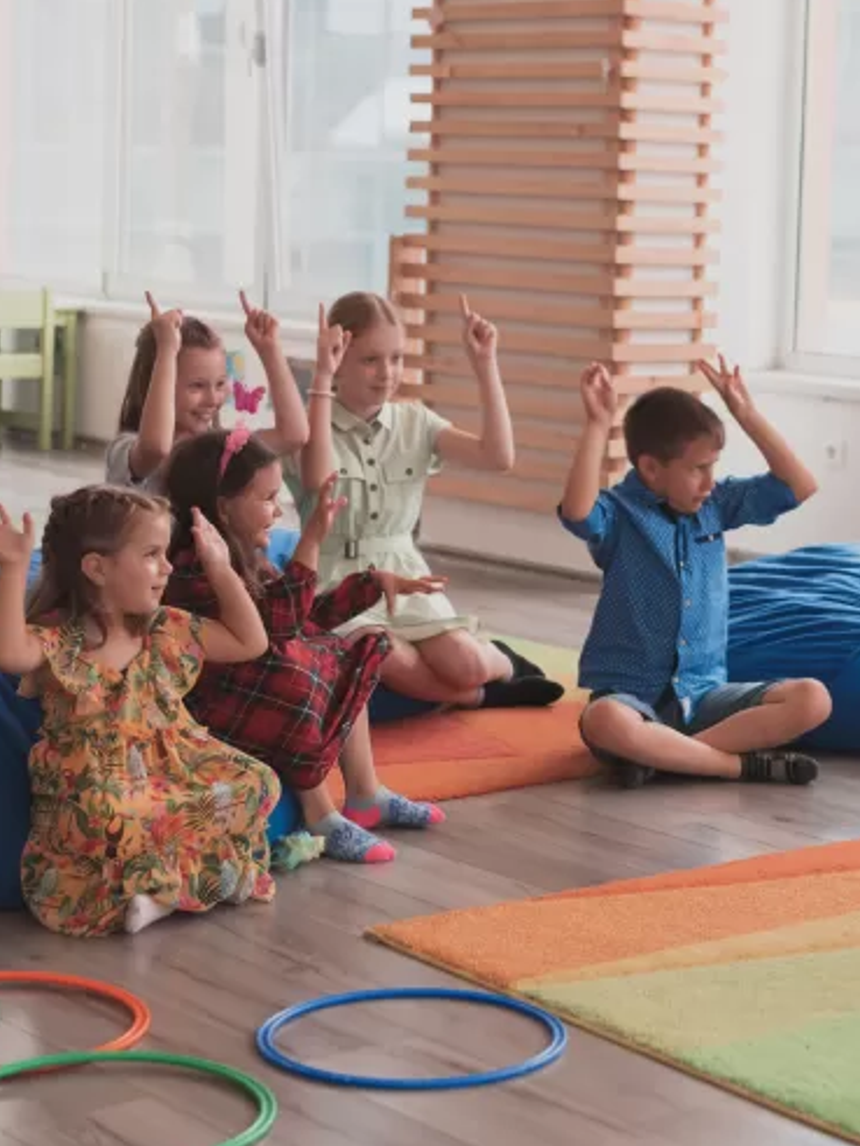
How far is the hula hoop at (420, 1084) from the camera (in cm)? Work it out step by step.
Edge pixels: (254, 1039), (568, 1039)
Physical size: about 39.8 cm
Apparent size = 568 - 254 = 314 px
Focal length: about 2410 px
Distance from the camera = focal length * physical size / apparent size = 2410 * 39.8 / 314 = 305.5 cm
